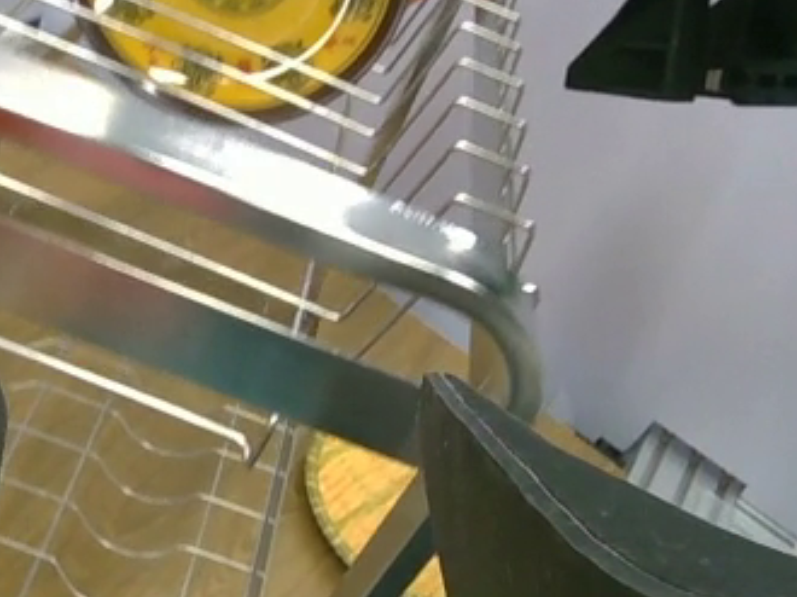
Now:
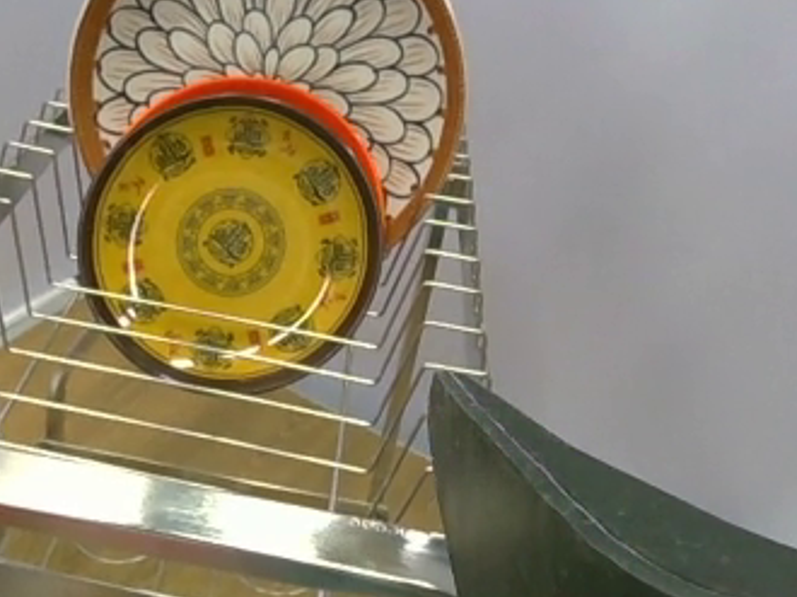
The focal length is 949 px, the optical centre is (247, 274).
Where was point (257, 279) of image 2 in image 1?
[260, 2]
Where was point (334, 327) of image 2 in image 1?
[337, 70]
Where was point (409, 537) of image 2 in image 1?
[453, 237]
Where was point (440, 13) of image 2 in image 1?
out of view
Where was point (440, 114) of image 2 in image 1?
out of view
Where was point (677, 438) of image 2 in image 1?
[614, 299]
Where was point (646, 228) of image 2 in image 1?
hidden
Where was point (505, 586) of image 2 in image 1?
on the gripper
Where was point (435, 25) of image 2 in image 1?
out of view
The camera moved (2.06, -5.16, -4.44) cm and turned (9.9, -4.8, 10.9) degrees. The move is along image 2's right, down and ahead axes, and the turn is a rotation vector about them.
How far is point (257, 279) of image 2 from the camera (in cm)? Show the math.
Same point in image 1: (260, 2)
Lens distortion: small
Without the rotation = (260, 2) rotated by (-9.9, 4.8, -10.9) degrees = (303, 166)
Parallax in y = 166 - 279 = -113 px
Pixels from centre = 166 - 274 = -108 px
Depth = (focal length × move down - pixels from centre × move ahead) / parallax = (949 × (-5.16) - (-108) × (-4.44)) / (-113) = (-4896.84 - 479.52) / (-113) = -5376.36 / (-113) = 47.6 cm
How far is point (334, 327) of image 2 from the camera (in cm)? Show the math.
Same point in image 1: (337, 70)
Lens distortion: small
Without the rotation = (337, 70) rotated by (-9.9, 4.8, -10.9) degrees = (390, 214)
Parallax in y = 214 - 327 = -113 px
Pixels from centre = 214 - 274 = -60 px
Depth = (focal length × move down - pixels from centre × move ahead) / parallax = (949 × (-5.16) - (-60) × (-4.44)) / (-113) = (-4896.84 - 266.4) / (-113) = -5163.24 / (-113) = 45.7 cm
